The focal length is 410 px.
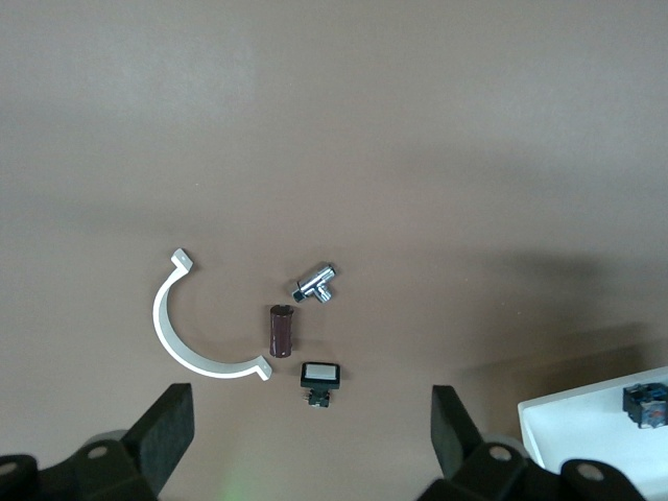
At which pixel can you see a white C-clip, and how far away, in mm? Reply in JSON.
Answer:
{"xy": [175, 349], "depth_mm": 520}

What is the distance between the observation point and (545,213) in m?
0.47

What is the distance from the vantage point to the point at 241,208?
18.73 inches

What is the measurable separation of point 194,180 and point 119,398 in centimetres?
33.6

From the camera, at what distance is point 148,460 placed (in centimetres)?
11.8

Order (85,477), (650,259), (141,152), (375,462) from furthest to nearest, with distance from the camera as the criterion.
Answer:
1. (375,462)
2. (650,259)
3. (141,152)
4. (85,477)

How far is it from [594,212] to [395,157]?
0.25 metres

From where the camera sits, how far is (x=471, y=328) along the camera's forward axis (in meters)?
0.53

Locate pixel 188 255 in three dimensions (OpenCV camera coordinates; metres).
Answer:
(-0.183, 0.000, 0.496)

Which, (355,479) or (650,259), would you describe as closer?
(650,259)

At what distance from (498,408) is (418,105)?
422 mm

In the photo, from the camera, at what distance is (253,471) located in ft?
1.99

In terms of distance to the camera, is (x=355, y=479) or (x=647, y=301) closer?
(x=647, y=301)

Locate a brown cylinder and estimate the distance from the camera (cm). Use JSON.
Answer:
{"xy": [282, 328], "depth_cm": 49.8}

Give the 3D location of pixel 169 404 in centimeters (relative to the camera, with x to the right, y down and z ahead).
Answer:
(-5.5, 4.9, 13.2)

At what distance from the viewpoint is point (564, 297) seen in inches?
20.07

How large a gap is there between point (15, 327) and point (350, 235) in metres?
0.46

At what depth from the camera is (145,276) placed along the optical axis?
50.5 cm

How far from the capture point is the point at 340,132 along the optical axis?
1.467 feet

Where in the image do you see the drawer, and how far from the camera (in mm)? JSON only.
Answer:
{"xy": [595, 428], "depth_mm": 532}

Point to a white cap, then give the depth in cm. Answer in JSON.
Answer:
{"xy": [319, 377], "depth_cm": 51.9}

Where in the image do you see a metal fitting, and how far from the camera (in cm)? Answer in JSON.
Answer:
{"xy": [315, 284], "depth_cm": 48.6}
